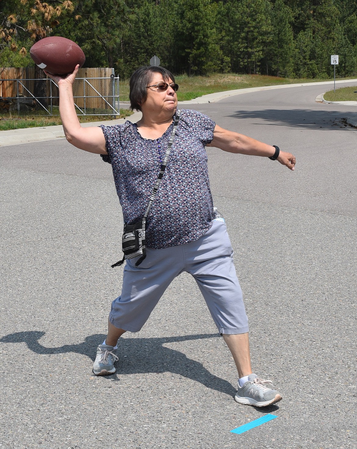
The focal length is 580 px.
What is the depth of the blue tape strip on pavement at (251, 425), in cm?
286.5
